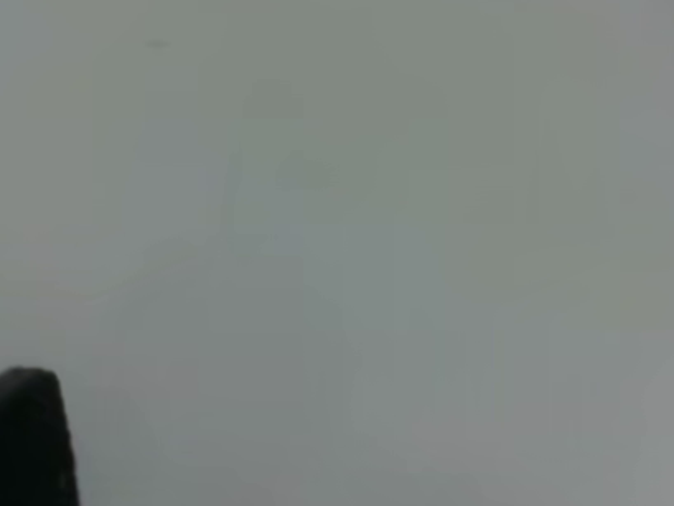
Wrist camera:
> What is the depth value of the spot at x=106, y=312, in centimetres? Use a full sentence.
From where the picture was taken, the spot at x=106, y=312 is about 41.7cm away.
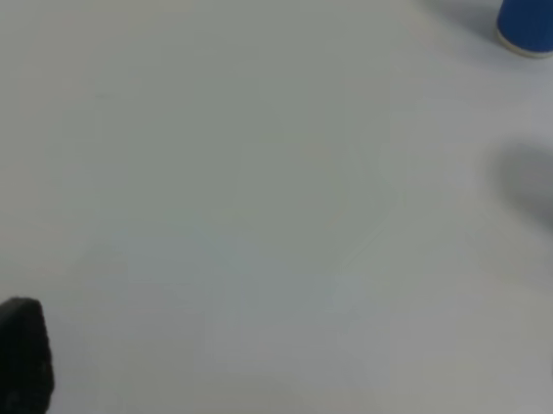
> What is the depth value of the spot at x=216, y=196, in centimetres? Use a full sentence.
From where the picture was taken, the spot at x=216, y=196 is about 44.8cm away.
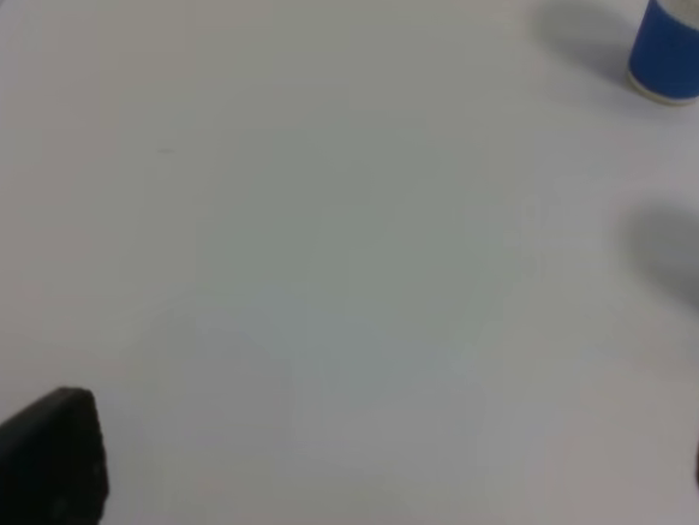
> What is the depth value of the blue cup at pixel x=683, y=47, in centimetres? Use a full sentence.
From where the picture was taken, the blue cup at pixel x=683, y=47 is about 51.1cm away.
